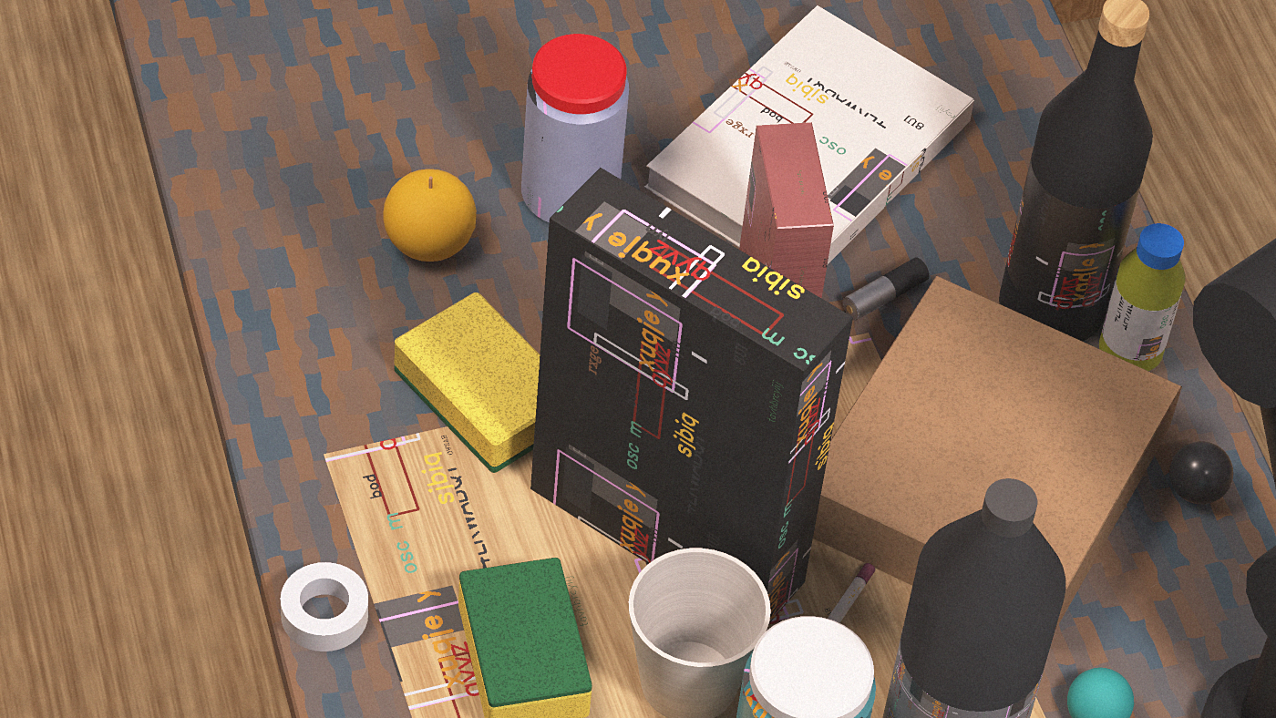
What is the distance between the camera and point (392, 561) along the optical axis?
2320mm

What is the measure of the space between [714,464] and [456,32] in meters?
0.545

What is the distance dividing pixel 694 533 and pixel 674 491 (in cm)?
3.6

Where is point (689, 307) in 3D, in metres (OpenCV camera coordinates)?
(0.031, -0.031, 2.109)

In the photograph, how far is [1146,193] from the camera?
342.1cm

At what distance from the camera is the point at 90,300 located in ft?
10.684

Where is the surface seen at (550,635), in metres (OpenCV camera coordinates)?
(-0.056, 0.177, 2.249)

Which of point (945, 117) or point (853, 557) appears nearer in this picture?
point (853, 557)

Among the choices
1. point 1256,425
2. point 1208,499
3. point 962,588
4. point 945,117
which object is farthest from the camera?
point 1256,425

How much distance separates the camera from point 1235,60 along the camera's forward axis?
11.606ft

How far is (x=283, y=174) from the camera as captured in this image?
2.519m

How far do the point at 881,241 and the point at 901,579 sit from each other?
0.962 feet

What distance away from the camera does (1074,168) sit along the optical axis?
7.625 feet

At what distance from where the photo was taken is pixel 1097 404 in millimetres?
2373

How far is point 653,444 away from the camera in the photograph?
87.86 inches

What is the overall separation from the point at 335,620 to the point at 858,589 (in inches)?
13.57

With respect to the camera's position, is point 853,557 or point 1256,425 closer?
point 853,557
